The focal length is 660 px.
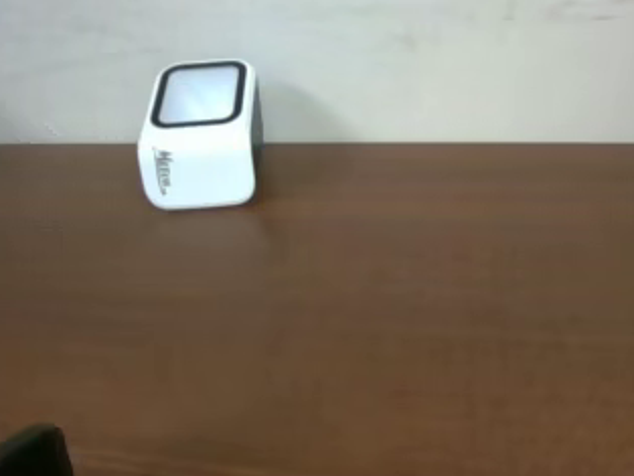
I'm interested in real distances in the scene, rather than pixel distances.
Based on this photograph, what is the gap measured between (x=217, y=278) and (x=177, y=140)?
0.130 m

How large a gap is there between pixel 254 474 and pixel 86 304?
0.646 feet

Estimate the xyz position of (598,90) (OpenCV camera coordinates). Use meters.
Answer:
(0.253, -0.133, 0.563)

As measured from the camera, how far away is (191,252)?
496 mm

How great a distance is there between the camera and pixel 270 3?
23.39 inches

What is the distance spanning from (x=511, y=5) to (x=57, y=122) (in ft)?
1.552

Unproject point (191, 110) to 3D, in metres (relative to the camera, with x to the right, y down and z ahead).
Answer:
(-0.101, -0.105, 0.551)

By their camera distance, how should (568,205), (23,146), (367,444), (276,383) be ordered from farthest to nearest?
(23,146) > (568,205) > (276,383) > (367,444)

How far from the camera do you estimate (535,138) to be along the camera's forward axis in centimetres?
60.0

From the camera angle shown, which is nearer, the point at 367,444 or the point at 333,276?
the point at 367,444

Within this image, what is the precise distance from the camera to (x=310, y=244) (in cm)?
48.5

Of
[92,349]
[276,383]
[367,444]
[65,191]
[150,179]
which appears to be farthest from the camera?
[65,191]

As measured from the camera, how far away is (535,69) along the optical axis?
22.35 inches

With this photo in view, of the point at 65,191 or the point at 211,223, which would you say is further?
the point at 65,191

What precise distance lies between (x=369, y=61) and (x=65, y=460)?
54.3 cm

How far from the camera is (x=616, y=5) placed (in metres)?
0.524

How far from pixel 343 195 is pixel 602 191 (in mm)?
211

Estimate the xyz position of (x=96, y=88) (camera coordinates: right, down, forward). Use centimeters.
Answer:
(-21.9, -15.1, 68.1)

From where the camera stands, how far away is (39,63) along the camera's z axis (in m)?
0.682

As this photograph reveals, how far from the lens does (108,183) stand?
0.618 meters

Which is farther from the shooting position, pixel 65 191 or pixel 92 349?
pixel 65 191

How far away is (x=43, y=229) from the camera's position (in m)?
0.552

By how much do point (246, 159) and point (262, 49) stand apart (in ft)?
0.473
